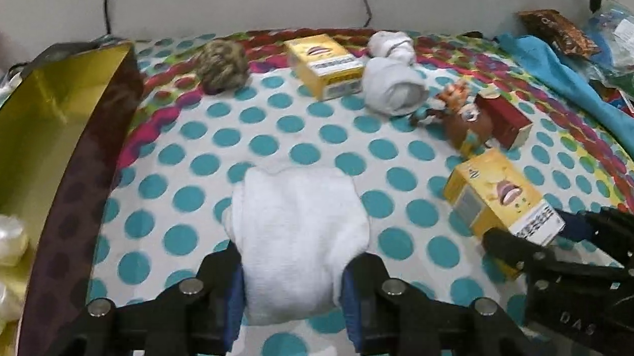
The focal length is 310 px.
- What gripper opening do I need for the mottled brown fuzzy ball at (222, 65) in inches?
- 2.1 in.
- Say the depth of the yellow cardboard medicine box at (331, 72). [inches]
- 11.1 in.
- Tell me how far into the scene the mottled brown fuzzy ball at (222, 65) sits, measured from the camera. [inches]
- 11.3 in.
